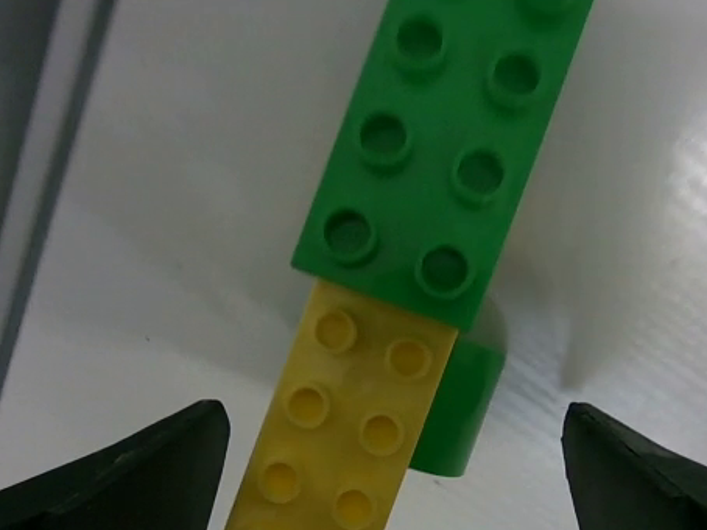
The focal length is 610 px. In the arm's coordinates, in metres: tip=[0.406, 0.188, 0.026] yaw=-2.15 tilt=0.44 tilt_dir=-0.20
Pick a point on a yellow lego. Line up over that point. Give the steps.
Yellow lego: at (365, 368)
Spot straight below the gripper: (391, 413)
Gap right in the picture ~ -0.001 m
Gap up in the picture ~ 0.022 m
Picture right, in the arm's axes = (cos(yaw), sin(yaw)) = (cos(-2.15), sin(-2.15)) = (-0.547, -0.837)
Picture up, in the arm's axes = (-sin(yaw), cos(yaw)) = (0.837, -0.547)
Move = gap right * picture right + gap up * picture up = -0.001 * (-0.547, -0.837) + 0.022 * (0.837, -0.547) = (0.019, -0.011) m
Target = tip + move = (0.406, 0.188) + (0.019, -0.011) = (0.425, 0.177) m
Distance to move = sqrt(0.019**2 + (-0.011)**2) = 0.022 m
Lined up already (within 0.02 m)? 0.022 >= 0.02, so no
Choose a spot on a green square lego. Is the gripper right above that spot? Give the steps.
Green square lego: at (464, 72)
Spot straight below the gripper: (391, 413)
Gap right in the picture ~ 0.018 m
Gap up in the picture ~ 0.077 m
Picture right, in the arm's axes = (cos(yaw), sin(yaw)) = (cos(-2.15), sin(-2.15)) = (-0.547, -0.837)
Picture up, in the arm's axes = (-sin(yaw), cos(yaw)) = (0.837, -0.547)
Move = gap right * picture right + gap up * picture up = 0.018 * (-0.547, -0.837) + 0.077 * (0.837, -0.547) = (0.055, -0.057) m
Target = tip + move = (0.406, 0.188) + (0.055, -0.057) = (0.461, 0.131) m
Distance to move = sqrt(0.055**2 + (-0.057)**2) = 0.079 m
Lined up (within 0.02 m)? 0.079 >= 0.02, so no
